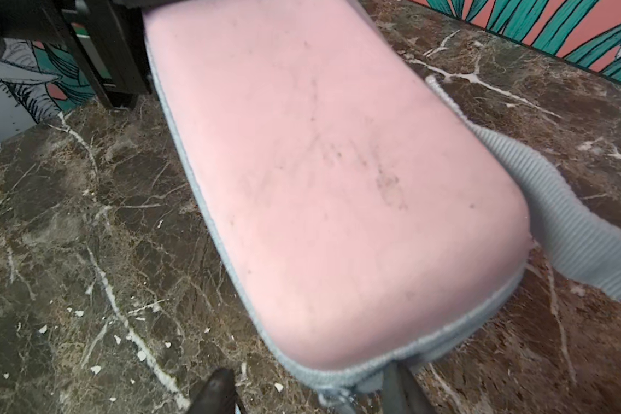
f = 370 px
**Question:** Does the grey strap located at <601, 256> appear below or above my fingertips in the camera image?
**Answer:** In the camera image, the grey strap located at <601, 256> is above the fingertips.

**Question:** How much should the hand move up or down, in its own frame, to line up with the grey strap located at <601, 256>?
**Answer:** Go 0.027 metres up.

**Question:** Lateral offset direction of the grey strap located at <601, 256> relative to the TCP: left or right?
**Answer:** Right, that's it.

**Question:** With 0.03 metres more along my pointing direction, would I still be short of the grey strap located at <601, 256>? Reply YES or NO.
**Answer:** NO.

